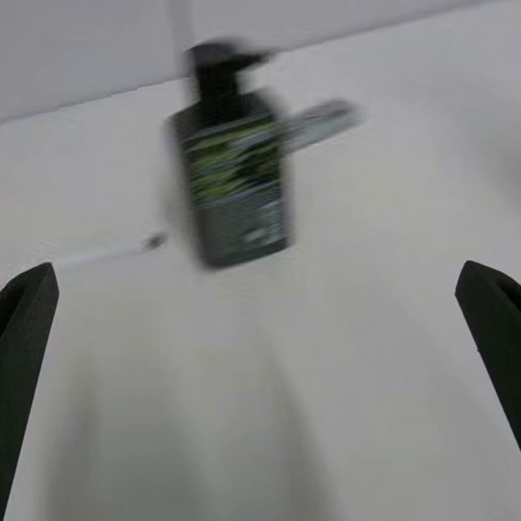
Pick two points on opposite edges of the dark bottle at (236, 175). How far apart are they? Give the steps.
True size ≈ 13.3 cm
Opposite edges: (208, 43), (254, 259)
Size in the image = √((254 - 208)² + (259 - 43)²) = 221 px
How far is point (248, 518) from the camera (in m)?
0.240
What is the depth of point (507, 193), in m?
0.371
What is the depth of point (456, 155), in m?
0.412
